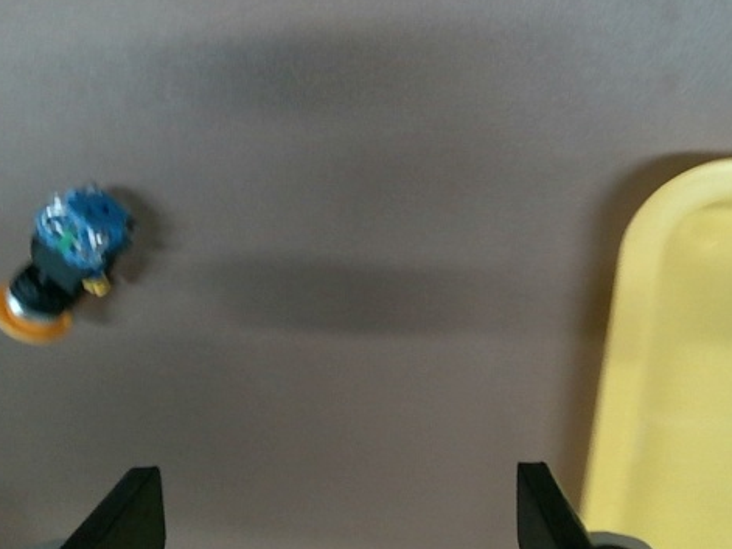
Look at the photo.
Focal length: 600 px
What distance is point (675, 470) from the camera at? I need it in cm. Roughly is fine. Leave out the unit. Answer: 28
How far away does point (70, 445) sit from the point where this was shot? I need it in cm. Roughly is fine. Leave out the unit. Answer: 36
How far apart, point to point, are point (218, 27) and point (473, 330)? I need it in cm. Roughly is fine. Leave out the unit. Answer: 17
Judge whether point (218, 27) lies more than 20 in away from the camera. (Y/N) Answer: N.
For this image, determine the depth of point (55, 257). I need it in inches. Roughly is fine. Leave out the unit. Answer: 11
